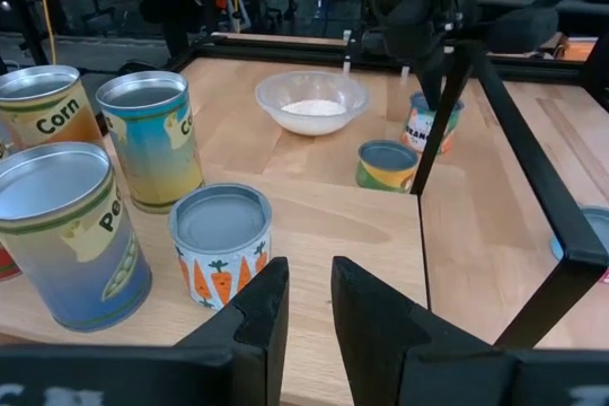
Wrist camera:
Operator: The blue-and-yellow can at pixel (143, 99) or the orange can at pixel (38, 97): which is farther from the fingertips of the gripper? Answer in JSON.
Robot: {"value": "orange can"}
Operator: To get to the orange can at pixel (38, 97), does the silver-topped can at pixel (46, 199) need to travel up or down in the frame? Answer in JSON.
Robot: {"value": "up"}
Operator: Which way must the blue-and-yellow can at pixel (143, 99) move to reach the silver-topped can at pixel (46, 199), left or right? Answer in JSON.
Robot: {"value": "left"}
